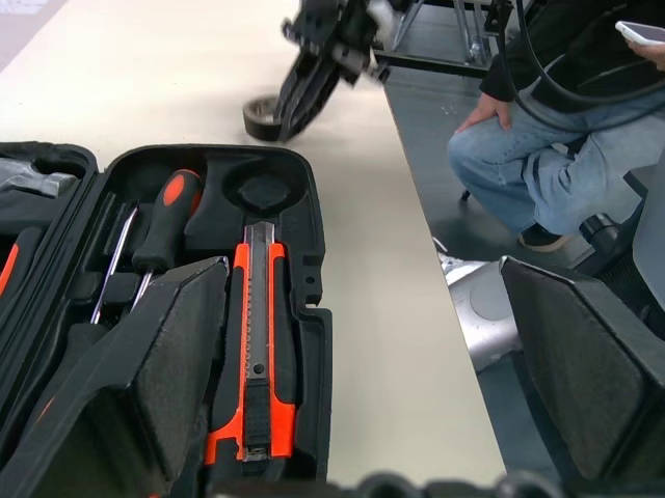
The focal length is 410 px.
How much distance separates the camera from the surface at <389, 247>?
28.6cm.
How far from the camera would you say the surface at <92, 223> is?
24.8cm.
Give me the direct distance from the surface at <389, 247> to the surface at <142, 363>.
23.5cm.
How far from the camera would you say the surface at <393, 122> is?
39.1cm.
